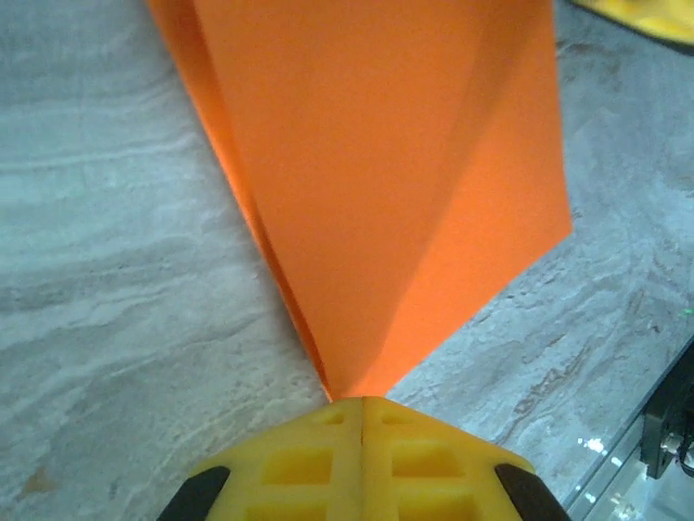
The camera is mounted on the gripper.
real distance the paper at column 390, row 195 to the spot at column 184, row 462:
65 mm
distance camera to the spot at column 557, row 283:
148 mm
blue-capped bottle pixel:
Blue-capped bottle not found
